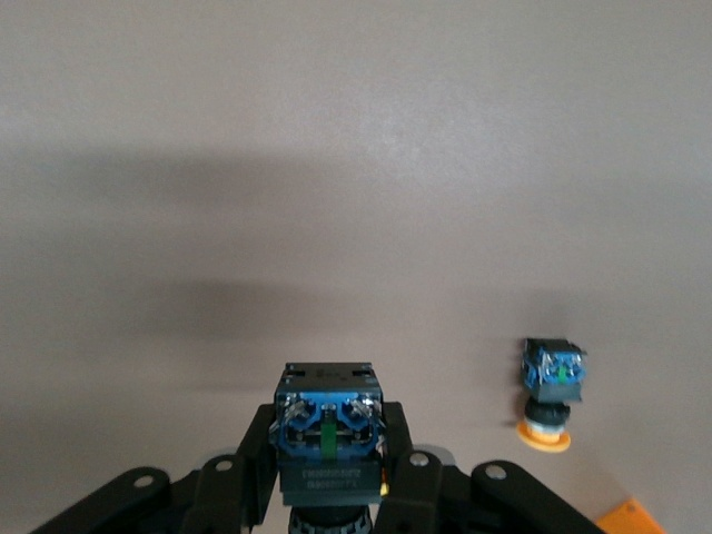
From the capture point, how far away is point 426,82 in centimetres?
27.2

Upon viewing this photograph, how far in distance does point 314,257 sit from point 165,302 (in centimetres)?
10.7

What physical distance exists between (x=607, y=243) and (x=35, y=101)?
0.388 m

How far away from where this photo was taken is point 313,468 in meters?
0.135

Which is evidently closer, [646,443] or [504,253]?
[504,253]

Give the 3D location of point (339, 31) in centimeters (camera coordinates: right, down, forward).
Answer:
(-1.1, -14.4, 26.0)

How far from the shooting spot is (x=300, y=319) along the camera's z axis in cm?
30.6

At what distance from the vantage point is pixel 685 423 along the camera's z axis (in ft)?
1.160

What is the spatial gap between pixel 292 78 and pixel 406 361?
20.9cm

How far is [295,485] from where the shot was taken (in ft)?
0.448

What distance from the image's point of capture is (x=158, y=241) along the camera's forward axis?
0.285 meters

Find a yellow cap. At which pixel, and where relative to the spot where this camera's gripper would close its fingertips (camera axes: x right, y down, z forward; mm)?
(544,438), offset (148, 66, 152)

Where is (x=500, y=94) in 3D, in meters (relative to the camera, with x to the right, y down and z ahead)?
(0.091, -0.113, 0.277)

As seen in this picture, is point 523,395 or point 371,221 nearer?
point 371,221

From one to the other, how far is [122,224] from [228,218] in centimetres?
6.9

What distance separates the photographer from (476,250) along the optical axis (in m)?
0.303

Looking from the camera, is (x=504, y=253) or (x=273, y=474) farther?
(x=504, y=253)

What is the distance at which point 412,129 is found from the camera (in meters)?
0.279
